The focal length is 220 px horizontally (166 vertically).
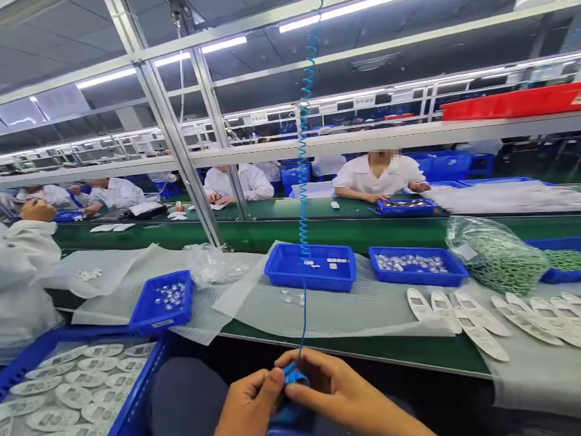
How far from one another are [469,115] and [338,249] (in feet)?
1.970

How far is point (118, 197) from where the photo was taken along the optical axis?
5.535ft

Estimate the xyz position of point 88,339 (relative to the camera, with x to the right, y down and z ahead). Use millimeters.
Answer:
(-674, 540, 657)

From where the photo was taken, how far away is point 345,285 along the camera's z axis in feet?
2.037

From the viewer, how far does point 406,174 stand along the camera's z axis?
4.533ft

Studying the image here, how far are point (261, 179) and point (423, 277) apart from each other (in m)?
1.259

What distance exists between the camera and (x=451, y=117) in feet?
2.351

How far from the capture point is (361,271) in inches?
27.34

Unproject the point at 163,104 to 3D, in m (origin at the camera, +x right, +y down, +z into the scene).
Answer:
(-0.347, -0.413, 0.532)

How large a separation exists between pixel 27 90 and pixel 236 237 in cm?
143.7

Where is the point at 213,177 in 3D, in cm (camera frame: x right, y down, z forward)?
(-61.2, -43.3, 163.5)

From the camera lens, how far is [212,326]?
0.522m

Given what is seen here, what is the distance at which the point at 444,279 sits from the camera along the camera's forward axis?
2.119 ft

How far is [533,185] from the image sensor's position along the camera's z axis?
122.2 centimetres

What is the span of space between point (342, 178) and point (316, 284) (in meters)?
1.021

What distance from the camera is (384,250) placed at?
2.471 feet
